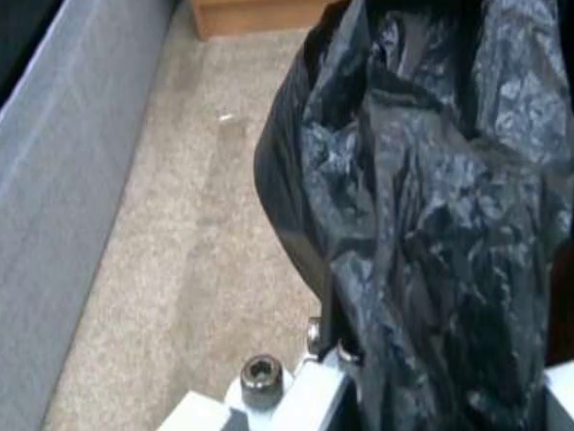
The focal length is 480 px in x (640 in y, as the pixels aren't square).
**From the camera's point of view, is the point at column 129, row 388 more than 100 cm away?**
no

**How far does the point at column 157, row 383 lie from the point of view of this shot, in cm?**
57.4 cm

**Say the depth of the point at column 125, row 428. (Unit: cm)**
55.0 cm

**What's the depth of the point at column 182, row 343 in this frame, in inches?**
23.6 in

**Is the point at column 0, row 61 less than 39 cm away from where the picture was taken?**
no

